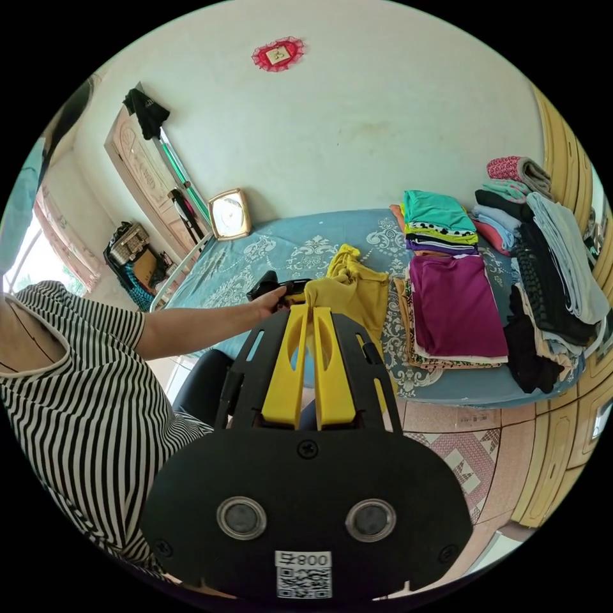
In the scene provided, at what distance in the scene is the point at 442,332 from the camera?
39.3cm

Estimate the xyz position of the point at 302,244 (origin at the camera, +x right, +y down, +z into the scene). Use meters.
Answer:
(-0.040, -0.361, 0.930)

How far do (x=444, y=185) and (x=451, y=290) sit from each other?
0.761 metres

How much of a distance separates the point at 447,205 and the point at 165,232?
8.804 feet

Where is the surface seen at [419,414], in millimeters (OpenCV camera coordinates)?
(587, 551, 755)

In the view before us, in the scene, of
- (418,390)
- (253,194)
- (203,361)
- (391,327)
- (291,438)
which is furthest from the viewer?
(253,194)

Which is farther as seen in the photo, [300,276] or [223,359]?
[300,276]

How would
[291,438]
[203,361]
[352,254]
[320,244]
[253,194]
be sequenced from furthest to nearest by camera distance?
[253,194] > [320,244] > [352,254] > [203,361] > [291,438]

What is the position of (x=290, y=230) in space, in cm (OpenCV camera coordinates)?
(-11.8, -51.1, 105.5)

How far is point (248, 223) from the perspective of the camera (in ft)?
3.811

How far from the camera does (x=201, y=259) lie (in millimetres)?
1224

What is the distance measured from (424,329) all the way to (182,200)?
5.772ft

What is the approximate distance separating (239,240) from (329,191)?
71.5cm

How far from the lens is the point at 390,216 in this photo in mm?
880

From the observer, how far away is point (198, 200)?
1.160 metres

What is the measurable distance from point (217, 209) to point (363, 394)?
1561 mm

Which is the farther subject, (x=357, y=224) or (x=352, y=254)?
(x=357, y=224)

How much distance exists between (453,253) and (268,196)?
115.2 cm

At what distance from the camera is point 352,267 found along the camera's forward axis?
2.126 ft

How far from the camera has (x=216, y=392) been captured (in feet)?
1.781

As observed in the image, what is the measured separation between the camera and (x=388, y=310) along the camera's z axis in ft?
1.850

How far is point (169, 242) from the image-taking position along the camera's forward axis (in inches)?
68.52

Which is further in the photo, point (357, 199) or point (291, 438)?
point (357, 199)
